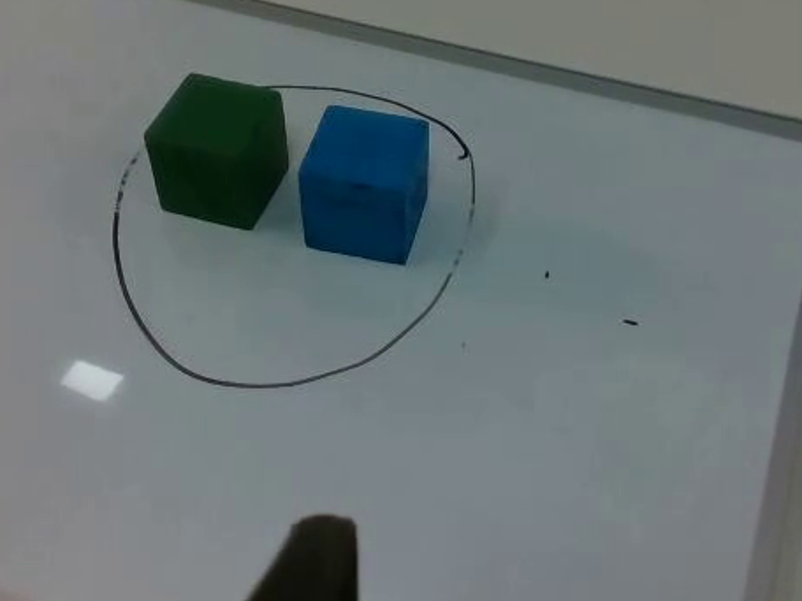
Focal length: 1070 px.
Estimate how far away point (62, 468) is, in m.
0.428
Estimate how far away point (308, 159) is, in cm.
47.5
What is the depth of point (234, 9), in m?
0.641
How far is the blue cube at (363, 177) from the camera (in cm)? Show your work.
Physical size ≈ 6.6 cm
Edge pixels: (351, 256), (374, 113)
Size in the image = √((374 - 351)² + (256 - 113)²) = 145 px
Distance from the camera = focal length · physical size / size in the image = 1070 · 6.6 / 145 = 48.7 cm
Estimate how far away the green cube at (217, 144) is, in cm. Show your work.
Physical size ≈ 6.6 cm
Edge pixels: (201, 219), (231, 83)
Size in the image = √((231 - 201)² + (219 - 83)²) = 139 px
Distance from the camera = focal length · physical size / size in the image = 1070 · 6.6 / 139 = 50.8 cm
